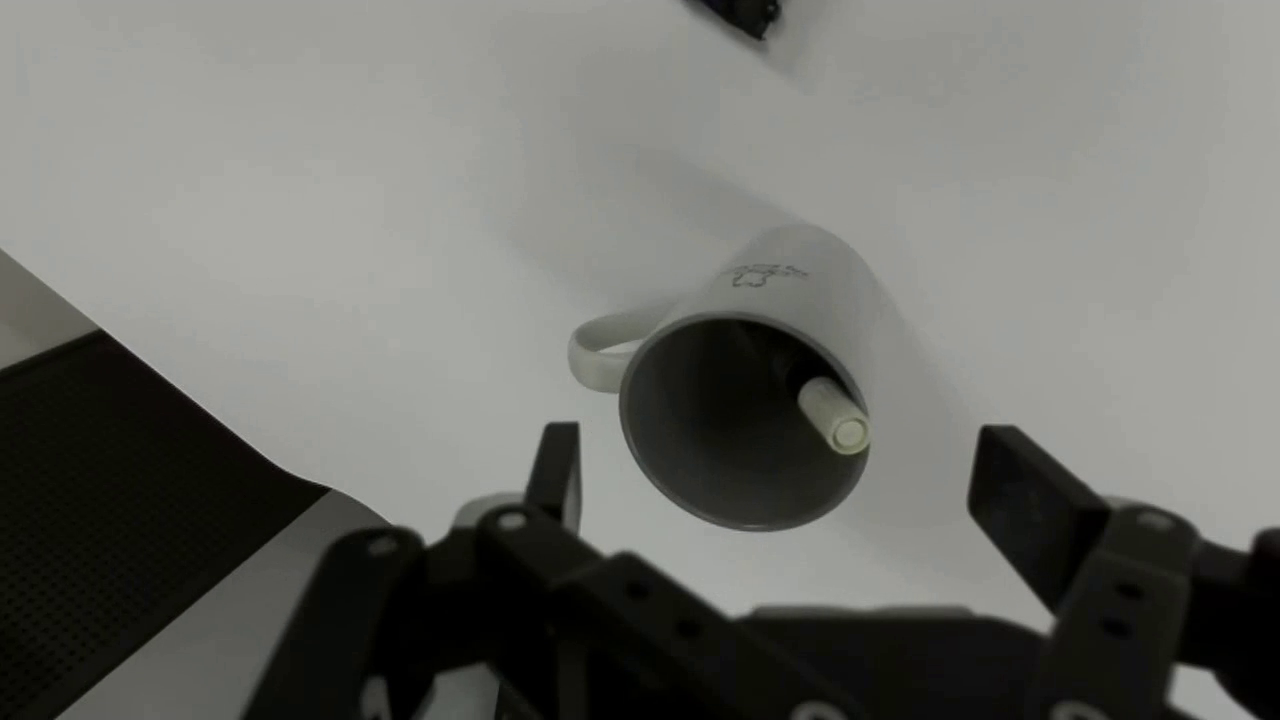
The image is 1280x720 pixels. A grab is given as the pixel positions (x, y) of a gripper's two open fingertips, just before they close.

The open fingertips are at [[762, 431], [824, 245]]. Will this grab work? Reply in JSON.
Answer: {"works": true}

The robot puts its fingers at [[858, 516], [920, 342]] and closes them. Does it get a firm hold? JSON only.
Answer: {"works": false, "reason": "slips"}

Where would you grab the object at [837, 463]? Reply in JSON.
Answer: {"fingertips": [[628, 340], [888, 384]]}

